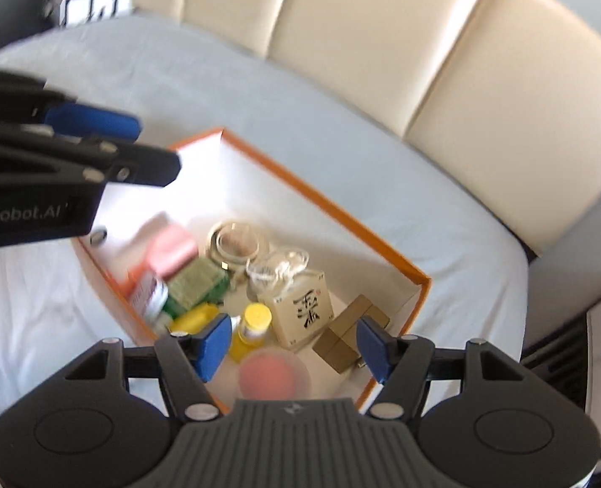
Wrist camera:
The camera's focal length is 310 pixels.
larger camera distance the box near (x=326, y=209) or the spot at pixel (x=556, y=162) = spot at pixel (x=556, y=162)
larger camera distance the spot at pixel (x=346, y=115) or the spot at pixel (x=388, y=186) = spot at pixel (x=346, y=115)
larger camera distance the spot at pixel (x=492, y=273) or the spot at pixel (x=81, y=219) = spot at pixel (x=492, y=273)
